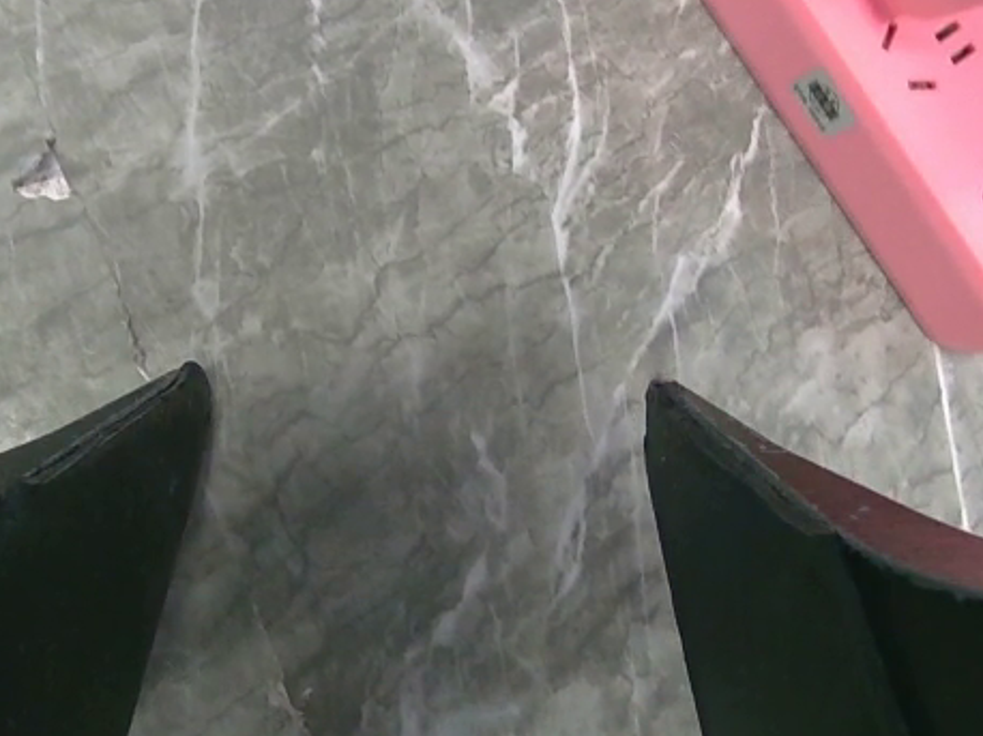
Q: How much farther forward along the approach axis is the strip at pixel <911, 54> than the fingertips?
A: 8.6 centimetres
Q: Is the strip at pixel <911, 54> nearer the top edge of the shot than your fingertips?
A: Yes
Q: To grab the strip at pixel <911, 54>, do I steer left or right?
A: Right
